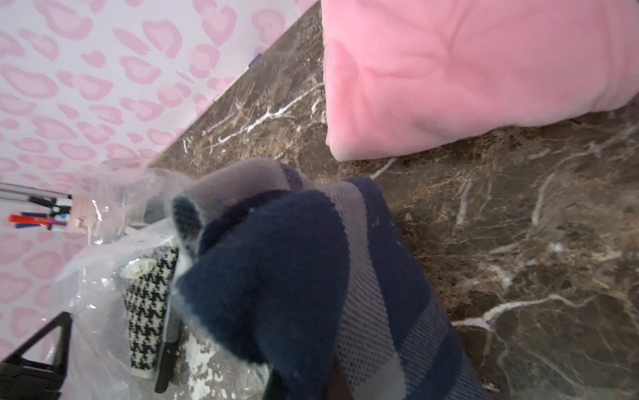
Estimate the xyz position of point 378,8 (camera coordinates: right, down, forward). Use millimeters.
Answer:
(62, -188, 269)

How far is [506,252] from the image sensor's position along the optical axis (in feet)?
0.735

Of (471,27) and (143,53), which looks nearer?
(471,27)

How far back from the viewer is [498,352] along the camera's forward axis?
215mm

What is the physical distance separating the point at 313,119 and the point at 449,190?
20.2cm

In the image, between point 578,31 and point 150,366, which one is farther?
point 150,366

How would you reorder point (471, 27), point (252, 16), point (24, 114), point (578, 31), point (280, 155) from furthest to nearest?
1. point (24, 114)
2. point (252, 16)
3. point (280, 155)
4. point (471, 27)
5. point (578, 31)

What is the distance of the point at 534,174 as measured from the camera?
0.225m

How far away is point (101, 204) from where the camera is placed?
0.625m

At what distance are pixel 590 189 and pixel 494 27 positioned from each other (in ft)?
0.457

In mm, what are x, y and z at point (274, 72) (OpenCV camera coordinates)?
(-79, -206, 432)

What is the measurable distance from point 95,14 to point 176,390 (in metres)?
0.586

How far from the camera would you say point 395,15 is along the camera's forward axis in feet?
0.863

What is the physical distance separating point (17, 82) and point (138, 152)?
0.240m

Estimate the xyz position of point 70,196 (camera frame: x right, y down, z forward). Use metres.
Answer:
(-0.617, -0.009, 0.580)

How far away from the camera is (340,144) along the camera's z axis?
10.96 inches

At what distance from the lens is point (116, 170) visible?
67.0 cm

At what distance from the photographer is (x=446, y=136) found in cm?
23.7

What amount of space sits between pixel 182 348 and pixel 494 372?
0.456m

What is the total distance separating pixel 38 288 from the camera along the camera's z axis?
0.622 meters

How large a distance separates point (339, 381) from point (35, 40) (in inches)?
24.53

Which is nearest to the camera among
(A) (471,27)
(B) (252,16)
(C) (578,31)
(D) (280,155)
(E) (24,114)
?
(C) (578,31)

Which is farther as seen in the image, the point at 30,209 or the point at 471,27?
the point at 30,209
